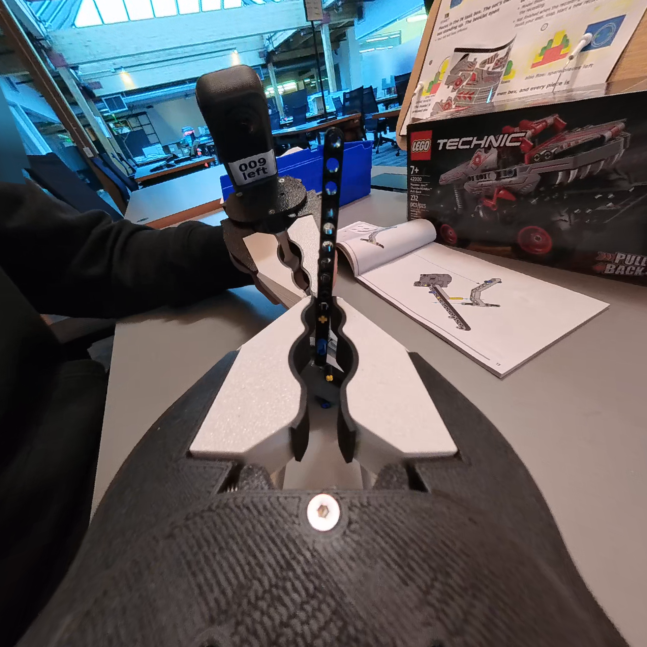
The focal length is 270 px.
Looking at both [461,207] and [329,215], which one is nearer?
[329,215]

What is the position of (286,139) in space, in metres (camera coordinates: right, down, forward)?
(-0.500, -2.500, 3.679)

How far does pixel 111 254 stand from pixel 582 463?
0.483m

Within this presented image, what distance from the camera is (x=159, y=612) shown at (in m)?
0.039

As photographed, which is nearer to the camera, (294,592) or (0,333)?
(294,592)

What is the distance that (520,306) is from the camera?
247 millimetres

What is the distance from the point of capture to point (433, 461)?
2.45 inches

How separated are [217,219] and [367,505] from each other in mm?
822

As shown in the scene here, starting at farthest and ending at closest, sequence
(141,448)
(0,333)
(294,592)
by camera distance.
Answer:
(0,333), (141,448), (294,592)

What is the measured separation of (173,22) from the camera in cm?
474.4

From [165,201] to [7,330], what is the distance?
3.167ft

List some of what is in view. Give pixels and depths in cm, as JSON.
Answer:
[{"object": "open instruction booklet", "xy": [472, 304], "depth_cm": 26.2}, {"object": "sheet", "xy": [525, 45], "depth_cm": 33.2}, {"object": "black beam", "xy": [328, 224], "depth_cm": 11.3}]

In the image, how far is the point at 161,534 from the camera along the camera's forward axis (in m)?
0.047

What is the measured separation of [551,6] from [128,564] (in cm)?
56.1

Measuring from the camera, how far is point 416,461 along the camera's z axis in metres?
0.062

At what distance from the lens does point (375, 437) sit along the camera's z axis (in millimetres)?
67

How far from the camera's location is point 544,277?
0.897ft

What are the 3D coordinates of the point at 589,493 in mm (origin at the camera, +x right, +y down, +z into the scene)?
(134, 86, 137)
